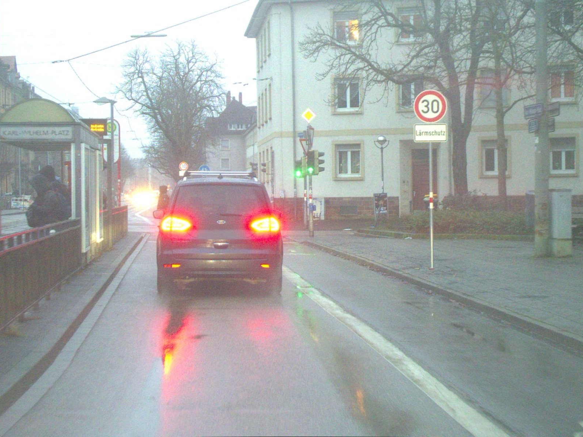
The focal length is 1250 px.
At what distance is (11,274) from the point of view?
11708mm

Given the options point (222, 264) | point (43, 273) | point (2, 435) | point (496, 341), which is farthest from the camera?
point (496, 341)

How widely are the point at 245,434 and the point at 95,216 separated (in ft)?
45.2

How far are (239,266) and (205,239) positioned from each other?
23.7 inches

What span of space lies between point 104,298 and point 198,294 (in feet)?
4.47

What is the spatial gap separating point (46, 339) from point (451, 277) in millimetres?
9868

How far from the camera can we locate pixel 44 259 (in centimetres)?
1445

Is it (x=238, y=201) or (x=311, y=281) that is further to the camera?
(x=311, y=281)

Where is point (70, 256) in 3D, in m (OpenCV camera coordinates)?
(-3.09, 0.53, 17.44)

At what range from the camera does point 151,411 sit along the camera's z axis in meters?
8.79

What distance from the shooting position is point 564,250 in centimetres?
2213

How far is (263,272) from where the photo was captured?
17.2 m

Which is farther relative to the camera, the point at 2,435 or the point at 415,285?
the point at 415,285

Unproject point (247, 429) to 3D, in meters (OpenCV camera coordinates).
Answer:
(-0.29, 1.38, 8.23)

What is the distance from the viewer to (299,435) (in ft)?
26.1

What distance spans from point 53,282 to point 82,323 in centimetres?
185

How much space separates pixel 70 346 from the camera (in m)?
12.0

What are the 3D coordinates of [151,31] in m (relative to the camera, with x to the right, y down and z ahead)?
(-6.50, -8.59, 57.78)

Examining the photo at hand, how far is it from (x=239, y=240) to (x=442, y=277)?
4.61 meters

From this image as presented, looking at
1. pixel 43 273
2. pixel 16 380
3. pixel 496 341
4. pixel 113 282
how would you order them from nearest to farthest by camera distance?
1. pixel 16 380
2. pixel 43 273
3. pixel 113 282
4. pixel 496 341

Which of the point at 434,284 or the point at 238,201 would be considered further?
the point at 434,284

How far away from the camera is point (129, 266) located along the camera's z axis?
23.9 m

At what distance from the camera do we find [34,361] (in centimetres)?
1022
